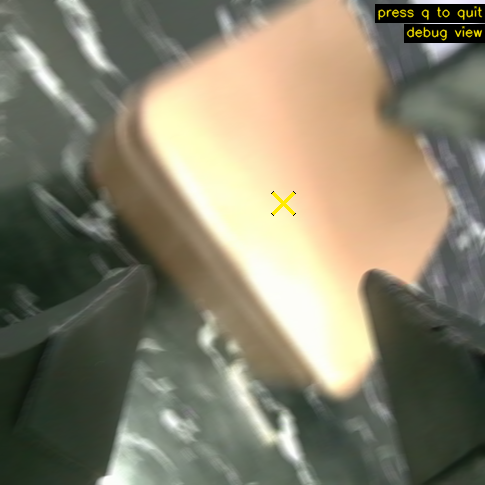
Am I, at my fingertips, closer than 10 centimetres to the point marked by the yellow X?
yes
